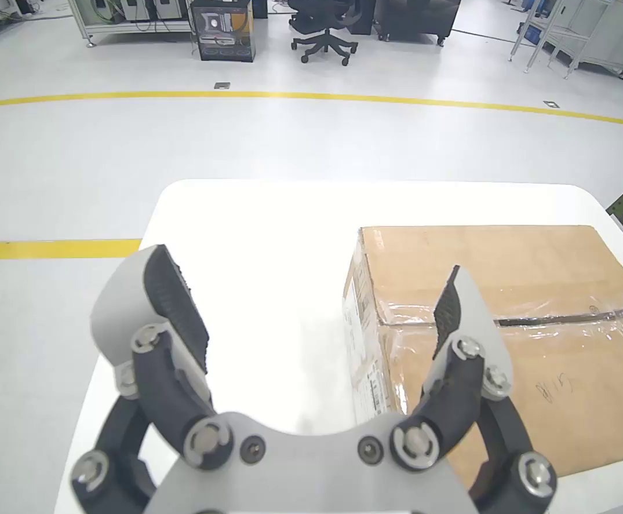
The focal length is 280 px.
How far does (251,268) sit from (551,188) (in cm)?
55.8

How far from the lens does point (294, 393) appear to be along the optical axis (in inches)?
11.27

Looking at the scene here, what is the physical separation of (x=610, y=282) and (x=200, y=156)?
1.38 m

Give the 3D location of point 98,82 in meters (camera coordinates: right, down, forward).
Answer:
(-1.256, -1.029, 1.541)

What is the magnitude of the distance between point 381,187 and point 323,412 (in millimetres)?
352

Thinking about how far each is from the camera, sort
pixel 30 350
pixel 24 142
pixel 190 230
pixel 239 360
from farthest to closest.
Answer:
pixel 24 142
pixel 30 350
pixel 190 230
pixel 239 360

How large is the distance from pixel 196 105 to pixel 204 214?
1.43 m

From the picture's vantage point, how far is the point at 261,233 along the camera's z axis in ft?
1.27

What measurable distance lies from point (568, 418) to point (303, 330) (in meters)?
0.24

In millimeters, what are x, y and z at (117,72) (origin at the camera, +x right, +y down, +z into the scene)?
(-1204, -1148, 1630)

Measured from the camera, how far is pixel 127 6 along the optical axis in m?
1.83

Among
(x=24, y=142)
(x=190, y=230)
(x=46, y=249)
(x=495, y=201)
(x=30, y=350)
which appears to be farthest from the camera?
(x=24, y=142)

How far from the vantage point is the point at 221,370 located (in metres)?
0.29

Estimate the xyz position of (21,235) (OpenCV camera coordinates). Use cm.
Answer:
(-106.1, -7.8, 94.7)

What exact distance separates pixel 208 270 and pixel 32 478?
83.5 centimetres

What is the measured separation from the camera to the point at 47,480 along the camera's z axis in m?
0.62

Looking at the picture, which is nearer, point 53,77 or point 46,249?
point 46,249

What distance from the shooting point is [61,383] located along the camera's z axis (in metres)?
0.73

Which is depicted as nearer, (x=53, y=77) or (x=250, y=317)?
(x=250, y=317)

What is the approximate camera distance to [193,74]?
1.69 metres

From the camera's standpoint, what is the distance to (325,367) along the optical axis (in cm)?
30.4

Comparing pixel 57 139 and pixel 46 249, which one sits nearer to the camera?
pixel 46 249

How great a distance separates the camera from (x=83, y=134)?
4.192 feet
